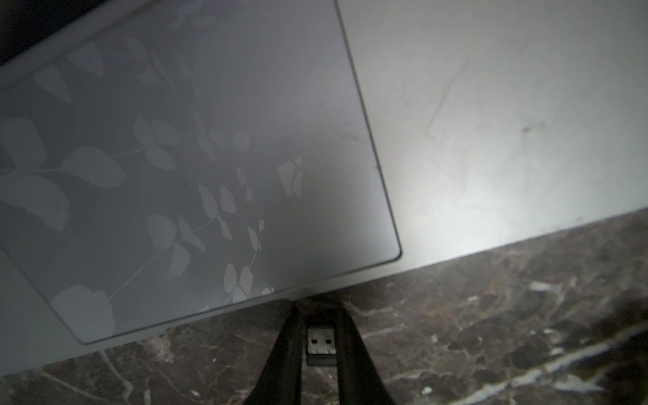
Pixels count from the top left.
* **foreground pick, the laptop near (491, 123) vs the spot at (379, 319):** the laptop near (491, 123)
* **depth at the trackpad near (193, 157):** 7.1 cm
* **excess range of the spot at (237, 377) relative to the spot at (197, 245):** 2.7 cm
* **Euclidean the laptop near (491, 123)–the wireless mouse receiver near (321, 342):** 9.3 cm
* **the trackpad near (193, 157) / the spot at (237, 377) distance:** 10.1 cm
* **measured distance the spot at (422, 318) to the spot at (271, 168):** 8.0 cm
